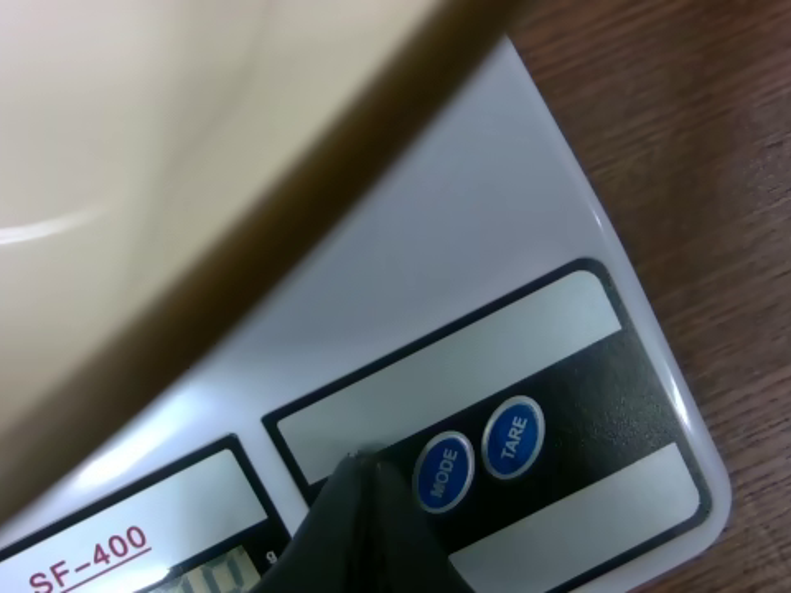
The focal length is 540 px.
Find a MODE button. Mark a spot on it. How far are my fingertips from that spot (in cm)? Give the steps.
Where the fingertips would meet: pixel (369, 487), depth ≈ 9.5 cm
MODE button: pixel (442, 471), depth ≈ 9.8 cm
Ahead = object depth - fingertip depth = 9.8 - 9.5 = 0.3 cm
Right of the fingertips ≈ 1.3 cm
Down from the fingertips ≈ -0.2 cm
Total distance = √(ahead² + right² + down²) = √(0.3² + 1.3² + (-0.2)²) = 1.3 cm
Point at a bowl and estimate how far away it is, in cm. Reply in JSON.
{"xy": [12, 149], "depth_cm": 9.4}
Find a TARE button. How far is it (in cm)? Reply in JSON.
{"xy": [513, 437], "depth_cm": 9.8}
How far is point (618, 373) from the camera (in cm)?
9.8
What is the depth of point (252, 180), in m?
0.096
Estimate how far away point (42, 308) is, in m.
0.093
